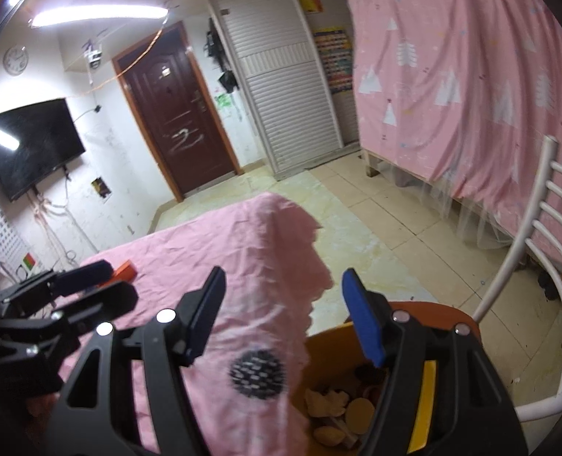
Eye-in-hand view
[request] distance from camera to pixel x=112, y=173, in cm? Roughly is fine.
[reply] 171cm
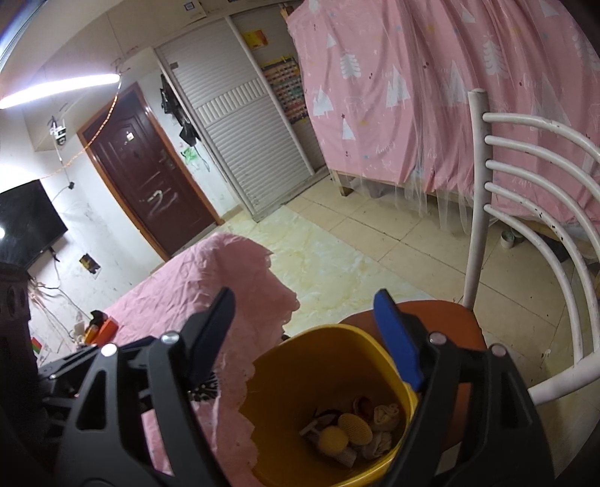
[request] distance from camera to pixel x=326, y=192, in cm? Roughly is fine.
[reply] 206cm
